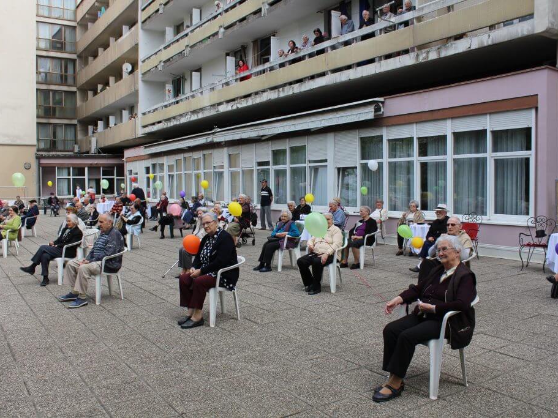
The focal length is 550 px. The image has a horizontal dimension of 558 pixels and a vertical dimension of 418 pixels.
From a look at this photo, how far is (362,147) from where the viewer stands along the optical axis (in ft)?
55.3

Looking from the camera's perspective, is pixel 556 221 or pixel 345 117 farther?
pixel 345 117

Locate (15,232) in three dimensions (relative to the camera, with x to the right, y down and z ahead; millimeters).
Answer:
(-6846, 621, 14293)

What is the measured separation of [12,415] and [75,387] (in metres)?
0.64

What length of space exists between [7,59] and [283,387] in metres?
44.4

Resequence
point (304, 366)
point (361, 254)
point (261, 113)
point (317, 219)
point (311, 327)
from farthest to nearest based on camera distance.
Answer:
point (261, 113) > point (361, 254) > point (317, 219) > point (311, 327) > point (304, 366)

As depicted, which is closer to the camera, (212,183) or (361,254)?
(361,254)

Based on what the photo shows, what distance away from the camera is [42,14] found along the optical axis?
4908 cm

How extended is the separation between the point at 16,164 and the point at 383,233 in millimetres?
35656

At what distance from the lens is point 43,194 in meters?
44.2

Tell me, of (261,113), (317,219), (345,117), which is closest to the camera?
(317,219)

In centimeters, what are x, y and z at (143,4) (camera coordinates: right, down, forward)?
(-846, -1278, 3431)

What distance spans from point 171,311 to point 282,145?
1390 centimetres

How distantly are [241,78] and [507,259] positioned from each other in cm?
1544

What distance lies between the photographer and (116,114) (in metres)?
44.0

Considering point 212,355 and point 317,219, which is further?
point 317,219

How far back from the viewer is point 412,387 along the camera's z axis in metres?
4.68

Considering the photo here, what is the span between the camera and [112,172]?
45.3 m

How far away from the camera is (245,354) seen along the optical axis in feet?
18.5

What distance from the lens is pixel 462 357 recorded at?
4689 mm

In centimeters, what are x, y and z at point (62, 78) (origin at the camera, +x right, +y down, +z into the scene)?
(-1974, -1194, 5005)

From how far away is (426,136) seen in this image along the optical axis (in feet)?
47.4

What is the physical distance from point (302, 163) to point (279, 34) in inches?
274
